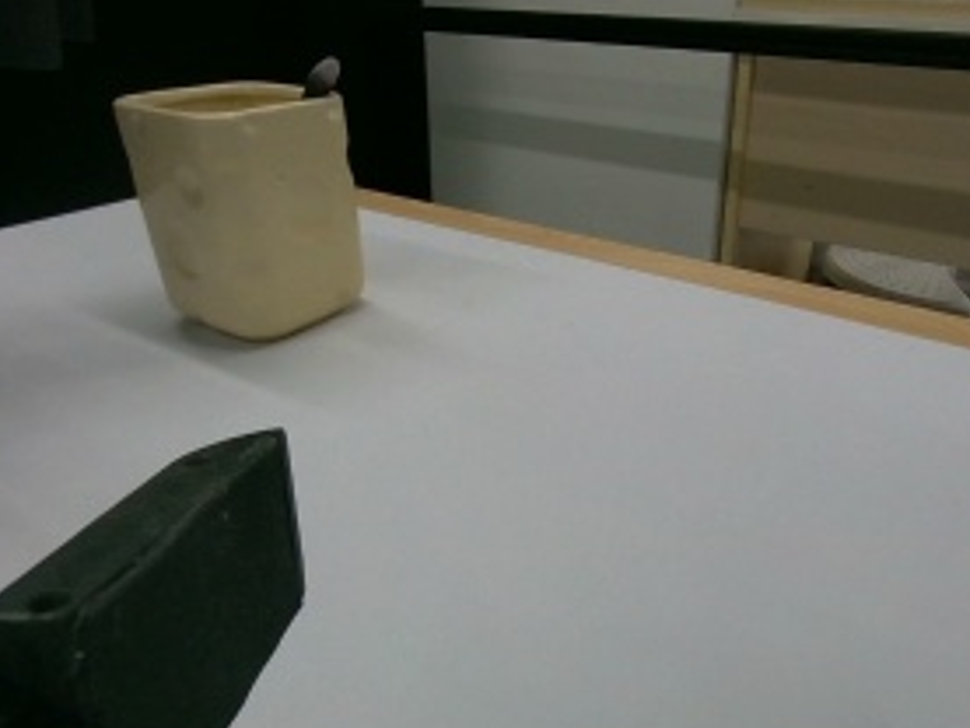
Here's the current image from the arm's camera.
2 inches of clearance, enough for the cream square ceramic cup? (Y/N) N
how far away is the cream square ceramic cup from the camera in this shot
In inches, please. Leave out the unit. 12.8
